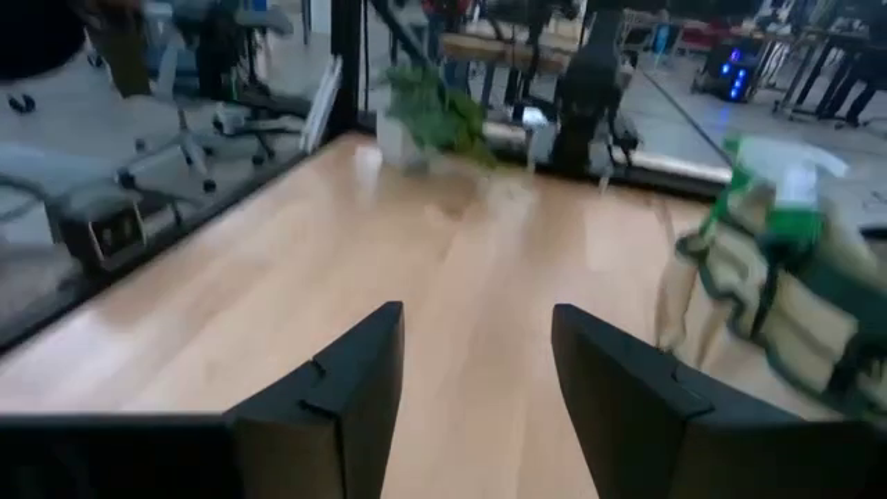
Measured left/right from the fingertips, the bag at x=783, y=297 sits 0.17 m to the right.
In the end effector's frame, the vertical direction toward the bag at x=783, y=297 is down.
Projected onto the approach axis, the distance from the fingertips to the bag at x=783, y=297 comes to 0.12 m.
